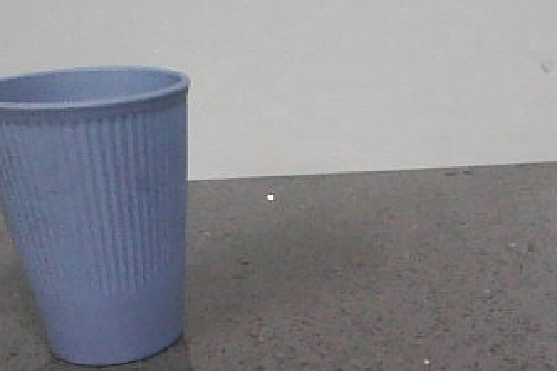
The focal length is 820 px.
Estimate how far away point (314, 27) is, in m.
0.534
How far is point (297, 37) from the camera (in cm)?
53.6
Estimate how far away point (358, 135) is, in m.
0.565
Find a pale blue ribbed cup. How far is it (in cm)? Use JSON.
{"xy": [89, 212], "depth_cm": 29.4}
